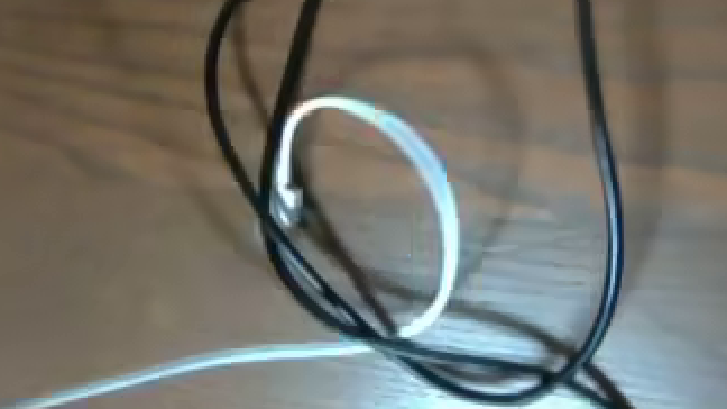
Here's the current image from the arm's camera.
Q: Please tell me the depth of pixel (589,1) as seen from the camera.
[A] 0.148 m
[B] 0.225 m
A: [B]
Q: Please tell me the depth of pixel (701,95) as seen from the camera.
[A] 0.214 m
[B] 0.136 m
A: [A]
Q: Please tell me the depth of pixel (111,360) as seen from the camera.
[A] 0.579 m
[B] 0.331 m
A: [B]
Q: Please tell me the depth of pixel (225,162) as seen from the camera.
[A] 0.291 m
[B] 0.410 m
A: [A]
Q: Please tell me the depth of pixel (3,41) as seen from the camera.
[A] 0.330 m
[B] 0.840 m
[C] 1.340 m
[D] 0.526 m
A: [A]
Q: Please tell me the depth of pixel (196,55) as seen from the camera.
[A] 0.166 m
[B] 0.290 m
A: [B]
